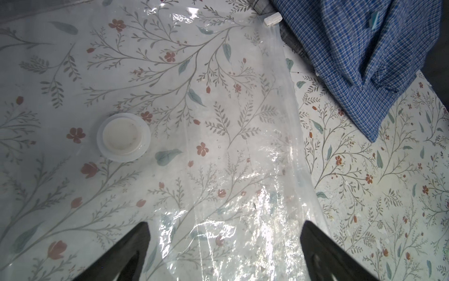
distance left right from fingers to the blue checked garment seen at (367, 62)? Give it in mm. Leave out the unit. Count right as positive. 249
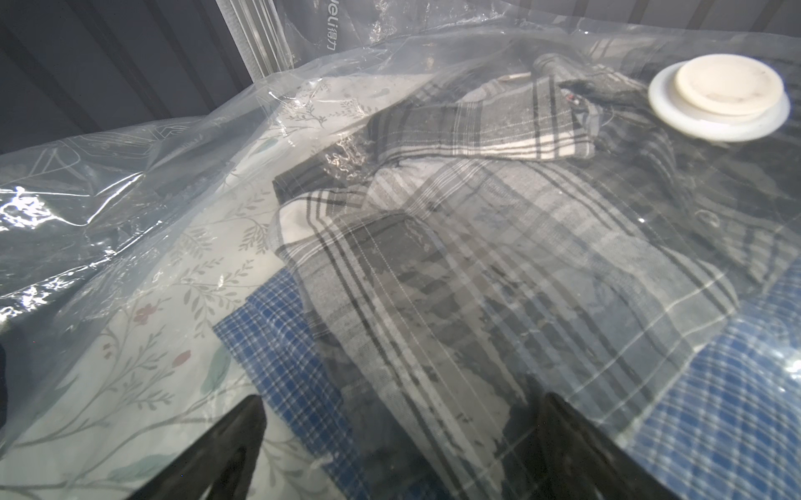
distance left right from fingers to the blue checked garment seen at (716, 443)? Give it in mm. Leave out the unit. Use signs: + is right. 98
